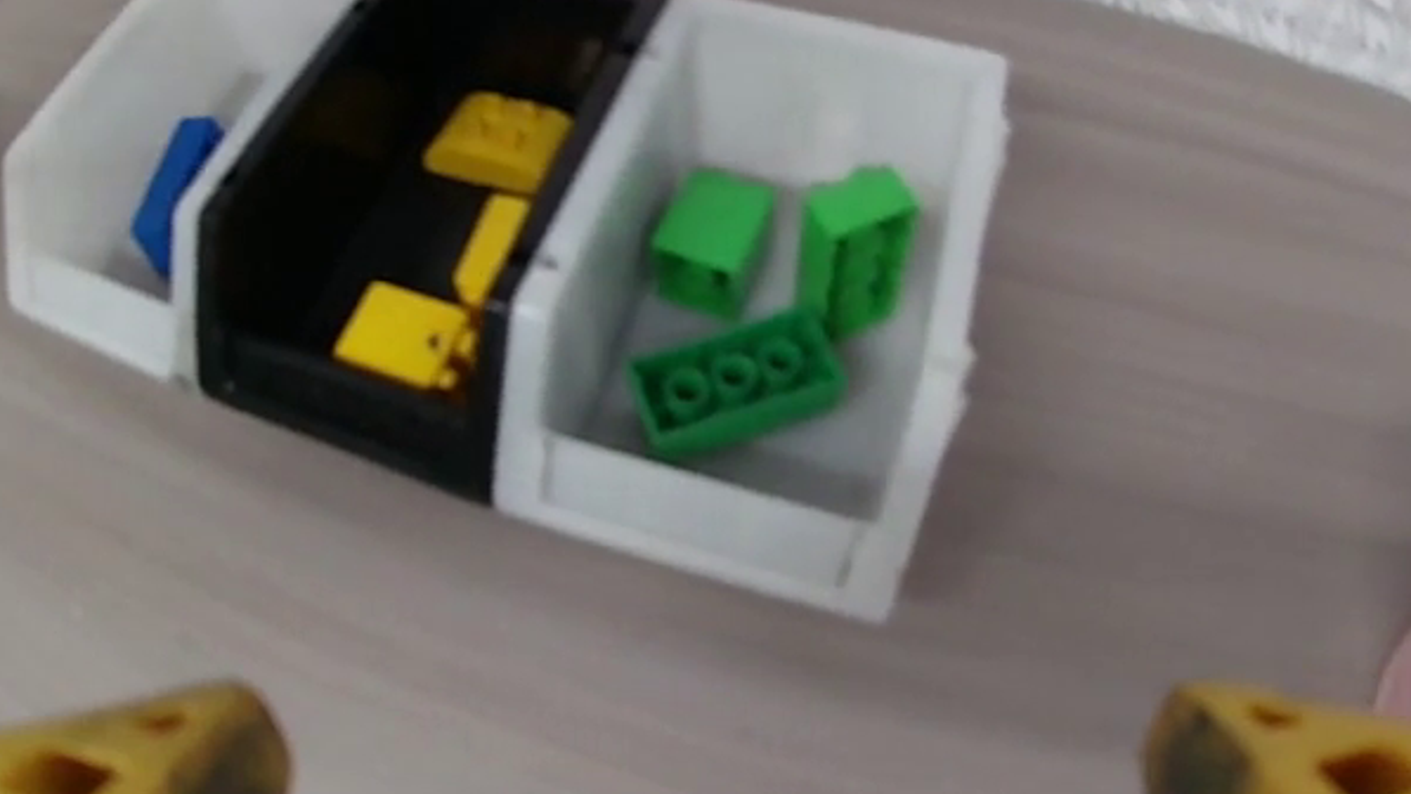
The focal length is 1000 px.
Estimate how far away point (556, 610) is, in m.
0.294
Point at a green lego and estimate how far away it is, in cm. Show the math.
Position in the image: (712, 393)
Edge pixels: (641, 415), (835, 354)
Size in the image = sqrt((835 - 641)^2 + (415 - 354)^2) = 203 px
Real size: about 6.6 cm
Distance from the camera = focal length * real size / size in the image = 1000 * 6.6 / 203 = 32.5 cm
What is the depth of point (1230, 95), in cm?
42.6
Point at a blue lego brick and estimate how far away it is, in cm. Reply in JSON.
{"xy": [173, 164], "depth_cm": 36.8}
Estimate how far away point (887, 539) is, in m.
0.259
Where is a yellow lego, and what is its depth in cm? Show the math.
Position in the image: (502, 140)
Edge pixels: (484, 185), (509, 99)
Size in the image = sqrt((509 - 484)^2 + (185 - 99)^2) = 90 px
Real size: about 3.7 cm
Distance from the camera = focal length * real size / size in the image = 1000 * 3.7 / 90 = 41.1 cm
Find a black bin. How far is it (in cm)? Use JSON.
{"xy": [324, 209], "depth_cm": 35.1}
